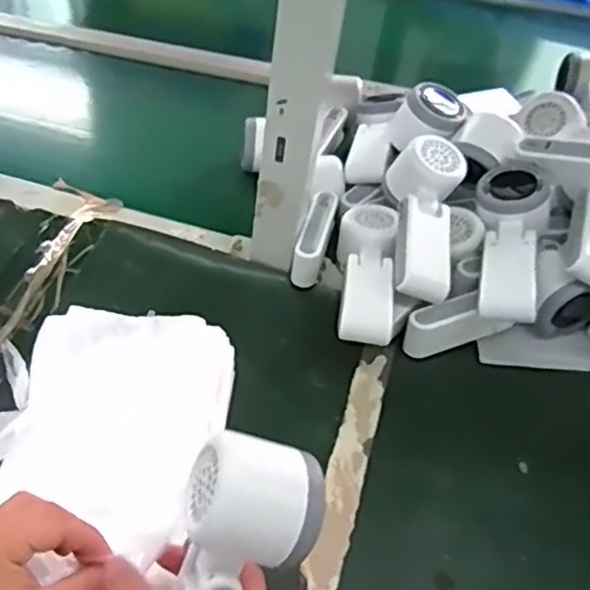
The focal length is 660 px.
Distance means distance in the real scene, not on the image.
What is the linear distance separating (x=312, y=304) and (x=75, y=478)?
0.906 ft

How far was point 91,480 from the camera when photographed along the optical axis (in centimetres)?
43.8

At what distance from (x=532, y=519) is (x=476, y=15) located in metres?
0.860

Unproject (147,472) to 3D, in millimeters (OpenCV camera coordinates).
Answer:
(-105, 126, 454)

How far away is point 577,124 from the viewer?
71.9cm

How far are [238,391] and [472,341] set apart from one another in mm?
208

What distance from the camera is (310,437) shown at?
534 millimetres

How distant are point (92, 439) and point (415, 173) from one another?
37.7 cm

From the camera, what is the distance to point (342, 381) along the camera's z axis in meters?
0.573

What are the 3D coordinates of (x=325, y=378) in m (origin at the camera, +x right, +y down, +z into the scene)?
(0.021, 0.071, 0.571)

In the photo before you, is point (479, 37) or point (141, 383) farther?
point (479, 37)

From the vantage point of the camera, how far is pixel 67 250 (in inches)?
24.34

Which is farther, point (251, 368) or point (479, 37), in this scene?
point (479, 37)

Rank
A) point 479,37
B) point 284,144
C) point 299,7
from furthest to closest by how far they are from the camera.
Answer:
point 479,37, point 284,144, point 299,7

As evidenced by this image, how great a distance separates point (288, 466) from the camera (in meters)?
0.319

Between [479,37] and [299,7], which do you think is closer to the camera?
[299,7]

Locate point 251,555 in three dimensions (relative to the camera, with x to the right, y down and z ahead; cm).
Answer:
(-2.2, 12.4, 31.4)

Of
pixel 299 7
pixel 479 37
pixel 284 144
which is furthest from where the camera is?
pixel 479 37

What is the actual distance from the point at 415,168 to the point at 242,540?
0.423 metres

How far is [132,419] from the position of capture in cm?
47.8

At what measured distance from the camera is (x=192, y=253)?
629 mm

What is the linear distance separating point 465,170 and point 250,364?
0.265 meters

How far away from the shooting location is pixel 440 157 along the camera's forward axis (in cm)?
64.3
